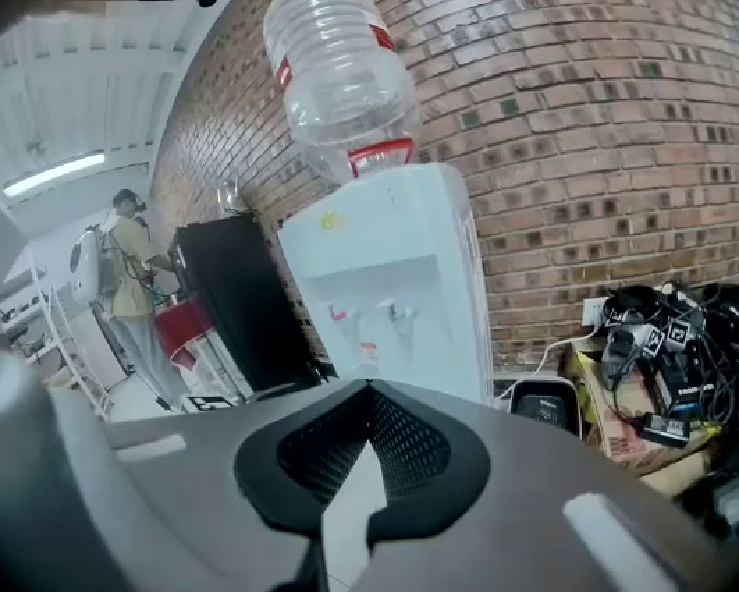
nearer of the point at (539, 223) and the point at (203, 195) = the point at (539, 223)
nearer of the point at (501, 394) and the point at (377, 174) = the point at (377, 174)
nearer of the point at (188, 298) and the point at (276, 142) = the point at (276, 142)
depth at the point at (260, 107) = 0.67 metres
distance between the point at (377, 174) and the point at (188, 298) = 1.22 metres
